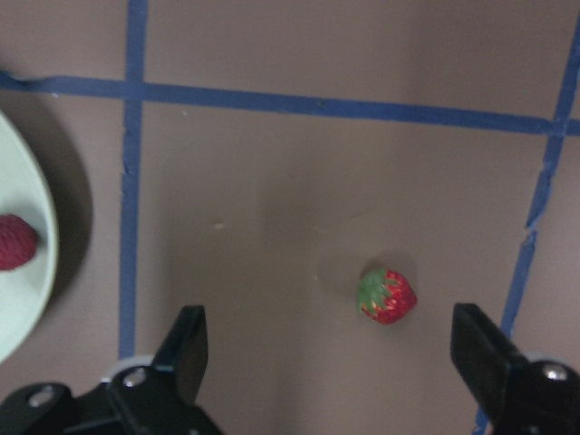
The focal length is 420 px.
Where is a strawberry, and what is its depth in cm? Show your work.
Pixel: (385, 296)
Edge pixels: (364, 275), (403, 315)
Size in the image = √((403 - 364)² + (315 - 275)²) = 56 px
Physical size ≈ 3.2 cm
Depth = focal length × physical size / size in the image = 420 × 3.2 / 56 = 24.0 cm
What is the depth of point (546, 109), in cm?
23.9
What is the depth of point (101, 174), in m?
0.23
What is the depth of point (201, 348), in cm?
14.4
